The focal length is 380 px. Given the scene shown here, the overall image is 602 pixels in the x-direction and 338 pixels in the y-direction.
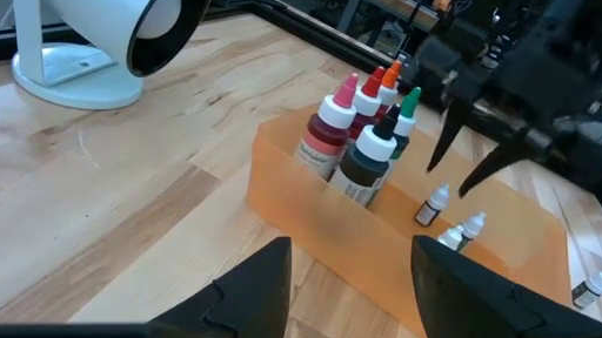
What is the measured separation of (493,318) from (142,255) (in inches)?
9.46

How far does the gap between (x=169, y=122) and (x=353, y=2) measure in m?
2.176

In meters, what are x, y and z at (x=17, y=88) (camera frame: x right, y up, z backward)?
(-0.244, 0.069, -0.342)

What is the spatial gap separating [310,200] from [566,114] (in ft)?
0.632

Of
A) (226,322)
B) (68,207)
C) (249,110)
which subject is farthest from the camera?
(249,110)

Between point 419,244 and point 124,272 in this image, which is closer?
point 419,244

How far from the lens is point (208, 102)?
0.445 metres

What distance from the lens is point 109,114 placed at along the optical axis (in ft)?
1.186

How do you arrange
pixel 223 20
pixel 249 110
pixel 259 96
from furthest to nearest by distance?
pixel 223 20, pixel 259 96, pixel 249 110

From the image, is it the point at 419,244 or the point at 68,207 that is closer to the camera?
the point at 419,244

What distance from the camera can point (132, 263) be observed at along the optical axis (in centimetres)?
24.7

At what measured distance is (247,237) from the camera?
0.302m

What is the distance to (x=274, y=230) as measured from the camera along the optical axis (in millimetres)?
319

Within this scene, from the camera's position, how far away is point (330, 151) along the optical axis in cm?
31.6

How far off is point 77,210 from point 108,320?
89mm

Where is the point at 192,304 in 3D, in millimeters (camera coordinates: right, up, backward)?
(-19, -24, -67)

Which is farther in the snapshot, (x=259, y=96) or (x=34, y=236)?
(x=259, y=96)

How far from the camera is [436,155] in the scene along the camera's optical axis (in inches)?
14.24

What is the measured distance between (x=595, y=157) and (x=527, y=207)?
10.5 cm

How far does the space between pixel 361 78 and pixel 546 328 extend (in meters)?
0.710

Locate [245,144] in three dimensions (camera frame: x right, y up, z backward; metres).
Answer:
(-0.058, 0.025, -0.405)

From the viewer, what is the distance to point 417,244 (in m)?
0.097

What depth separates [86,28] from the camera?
0.998 feet
